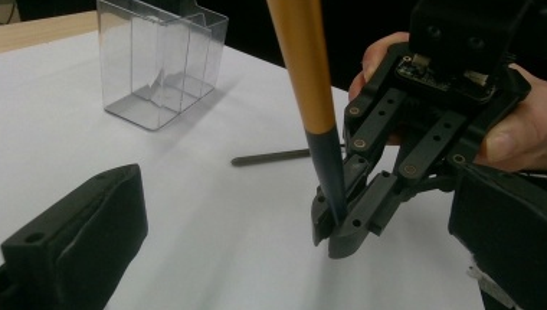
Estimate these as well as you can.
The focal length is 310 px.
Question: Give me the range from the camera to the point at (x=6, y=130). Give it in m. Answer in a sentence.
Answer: The distance from the camera to the point at (x=6, y=130) is 0.231 m.

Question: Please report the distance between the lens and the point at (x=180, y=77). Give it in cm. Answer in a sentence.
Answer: The distance between the lens and the point at (x=180, y=77) is 28.4 cm.

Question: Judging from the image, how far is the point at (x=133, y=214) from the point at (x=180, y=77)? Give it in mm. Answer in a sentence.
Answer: The point at (x=180, y=77) lies at a distance from the point at (x=133, y=214) of about 227 mm.

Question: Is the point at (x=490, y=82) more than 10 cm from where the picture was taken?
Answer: Yes.

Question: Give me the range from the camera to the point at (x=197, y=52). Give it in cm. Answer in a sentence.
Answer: From where the picture was taken, the point at (x=197, y=52) is about 29.3 cm away.

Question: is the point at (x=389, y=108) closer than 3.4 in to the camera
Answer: No.

